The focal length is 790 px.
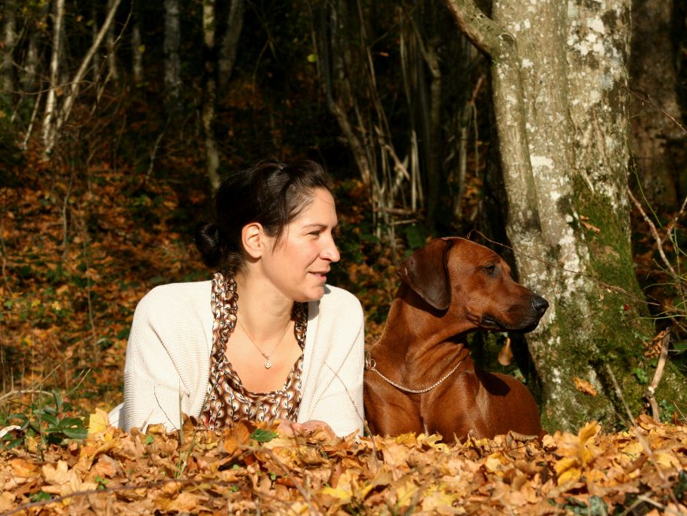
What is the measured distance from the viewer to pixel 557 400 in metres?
4.67

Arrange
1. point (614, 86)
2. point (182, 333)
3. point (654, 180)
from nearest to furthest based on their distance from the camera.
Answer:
point (182, 333)
point (614, 86)
point (654, 180)

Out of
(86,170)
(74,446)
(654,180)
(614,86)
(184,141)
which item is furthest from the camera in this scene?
(184,141)

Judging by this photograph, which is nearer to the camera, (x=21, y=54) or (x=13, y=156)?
(x=13, y=156)

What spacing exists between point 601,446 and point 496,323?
1229 millimetres

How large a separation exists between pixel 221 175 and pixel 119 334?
419 cm

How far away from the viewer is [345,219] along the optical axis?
11548 millimetres

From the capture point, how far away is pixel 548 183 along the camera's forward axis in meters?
4.64

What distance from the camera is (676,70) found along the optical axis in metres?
10.4

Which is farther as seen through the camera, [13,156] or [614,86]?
[13,156]

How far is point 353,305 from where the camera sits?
4.19 m

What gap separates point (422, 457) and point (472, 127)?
936 centimetres

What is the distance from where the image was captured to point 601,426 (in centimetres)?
456

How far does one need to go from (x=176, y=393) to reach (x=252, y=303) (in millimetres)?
585

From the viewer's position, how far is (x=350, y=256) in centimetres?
1048

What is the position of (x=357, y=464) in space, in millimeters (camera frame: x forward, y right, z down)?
(2994, 52, 780)

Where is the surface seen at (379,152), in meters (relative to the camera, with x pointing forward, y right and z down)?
(11.51, 0.53, -1.54)

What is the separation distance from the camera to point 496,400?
4301 mm

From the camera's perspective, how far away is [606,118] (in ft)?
16.4

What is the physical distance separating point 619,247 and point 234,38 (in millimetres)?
7594

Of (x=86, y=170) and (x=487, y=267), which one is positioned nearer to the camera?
(x=487, y=267)

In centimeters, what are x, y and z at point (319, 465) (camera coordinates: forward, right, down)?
(294, -9, 77)

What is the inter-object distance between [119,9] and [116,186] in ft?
28.7
